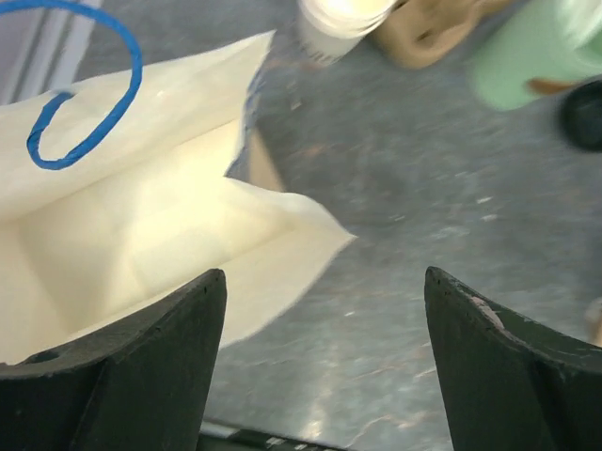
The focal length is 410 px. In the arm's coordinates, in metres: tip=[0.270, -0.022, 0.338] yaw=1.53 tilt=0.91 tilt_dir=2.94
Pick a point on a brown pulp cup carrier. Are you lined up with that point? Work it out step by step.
Brown pulp cup carrier: at (426, 27)
Going straight down, the gripper lands at: (270, 247)
Error right in the image ≈ 0.179 m
Error up in the image ≈ 0.256 m
Image right, in the arm's axes = (cos(yaw), sin(yaw)) = (cos(1.53), sin(1.53)) = (0.041, 0.999)
Image up, in the arm's axes = (-sin(yaw), cos(yaw)) = (-0.999, 0.041)
Move = error right × image right + error up × image up = 0.179 × (0.041, 0.999) + 0.256 × (-0.999, 0.041) = (-0.248, 0.189) m
Target = tip + move = (0.270, -0.022) + (-0.248, 0.189) = (0.022, 0.167) m
Distance to move = √((-0.248)² + 0.189²) = 0.312 m
Lined up (within 0.02 m)? 0.312 ≥ 0.02, so no
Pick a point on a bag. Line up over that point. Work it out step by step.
Bag: at (60, 248)
Going straight down, the gripper lands at: (270, 247)
Error right in the image ≈ -0.221 m
Error up in the image ≈ 0.002 m
Image right, in the arm's axes = (cos(yaw), sin(yaw)) = (cos(1.53), sin(1.53)) = (0.041, 0.999)
Image up, in the arm's axes = (-sin(yaw), cos(yaw)) = (-0.999, 0.041)
Move = error right × image right + error up × image up = -0.221 × (0.041, 0.999) + 0.002 × (-0.999, 0.041) = (-0.011, -0.221) m
Target = tip + move = (0.270, -0.022) + (-0.011, -0.221) = (0.259, -0.243) m
Distance to move = √((-0.011)² + (-0.221)²) = 0.221 m
Lined up before the move (within 0.02 m)? 0.221 ≥ 0.02, so no
